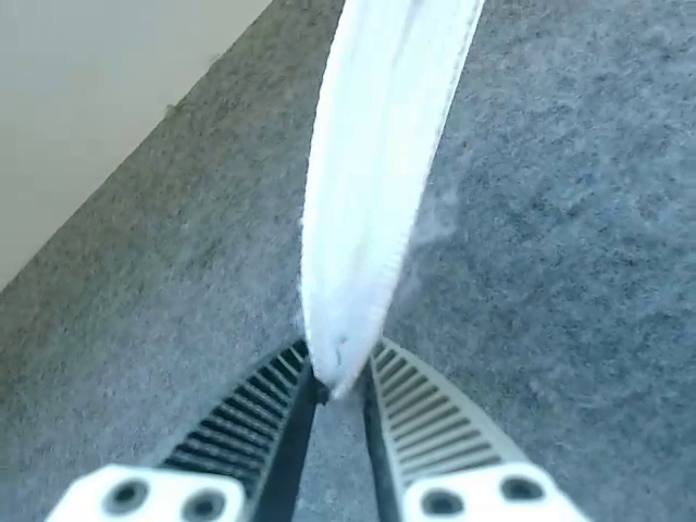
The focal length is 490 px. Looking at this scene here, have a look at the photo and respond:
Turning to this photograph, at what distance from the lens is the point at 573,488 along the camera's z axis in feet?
0.70

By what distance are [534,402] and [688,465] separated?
63 mm

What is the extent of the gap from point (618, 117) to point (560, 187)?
0.04 m

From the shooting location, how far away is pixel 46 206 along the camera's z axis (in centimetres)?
50.7

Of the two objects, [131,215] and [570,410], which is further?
[131,215]

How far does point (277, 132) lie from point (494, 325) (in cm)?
23.5

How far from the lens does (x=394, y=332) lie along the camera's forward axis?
280 millimetres

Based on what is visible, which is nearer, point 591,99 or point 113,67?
point 591,99

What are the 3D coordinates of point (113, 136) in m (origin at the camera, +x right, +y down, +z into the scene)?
(-0.231, -0.128, 0.490)

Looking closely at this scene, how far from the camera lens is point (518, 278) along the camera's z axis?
0.832ft

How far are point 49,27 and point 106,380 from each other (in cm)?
29.0

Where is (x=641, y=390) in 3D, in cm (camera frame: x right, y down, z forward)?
(12.6, 5.3, 21.1)

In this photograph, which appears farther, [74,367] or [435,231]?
[74,367]

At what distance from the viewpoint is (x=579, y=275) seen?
0.24 metres

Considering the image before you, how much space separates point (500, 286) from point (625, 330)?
0.196 ft

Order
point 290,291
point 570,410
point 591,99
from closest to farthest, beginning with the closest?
1. point 570,410
2. point 591,99
3. point 290,291

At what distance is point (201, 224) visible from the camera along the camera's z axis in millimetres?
404

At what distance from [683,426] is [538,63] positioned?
0.676ft

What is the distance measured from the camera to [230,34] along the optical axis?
1.548 feet

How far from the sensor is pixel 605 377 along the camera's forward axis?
21.9cm

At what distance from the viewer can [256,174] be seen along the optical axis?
38.9 cm

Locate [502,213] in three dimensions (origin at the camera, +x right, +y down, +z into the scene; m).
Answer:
(0.085, -0.029, 0.270)

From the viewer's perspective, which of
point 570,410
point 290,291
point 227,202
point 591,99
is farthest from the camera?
point 227,202
